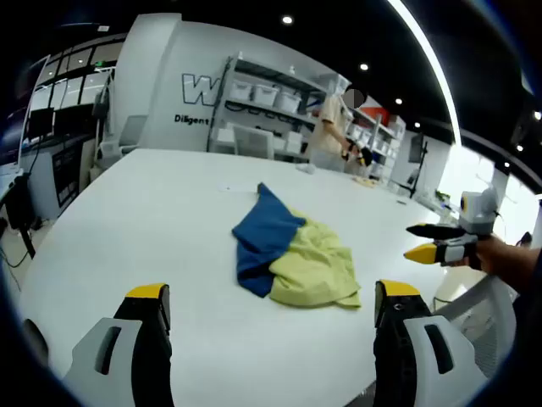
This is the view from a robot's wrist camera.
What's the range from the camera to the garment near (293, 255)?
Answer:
About 29.1 centimeters from the camera.
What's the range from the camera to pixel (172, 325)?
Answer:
About 14.4 centimeters from the camera.
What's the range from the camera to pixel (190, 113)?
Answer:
About 215.3 centimeters from the camera.
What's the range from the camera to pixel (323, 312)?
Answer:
About 21.7 centimeters from the camera.
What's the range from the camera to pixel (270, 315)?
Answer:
About 19.9 centimeters from the camera.
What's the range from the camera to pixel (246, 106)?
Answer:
About 248.4 centimeters from the camera.
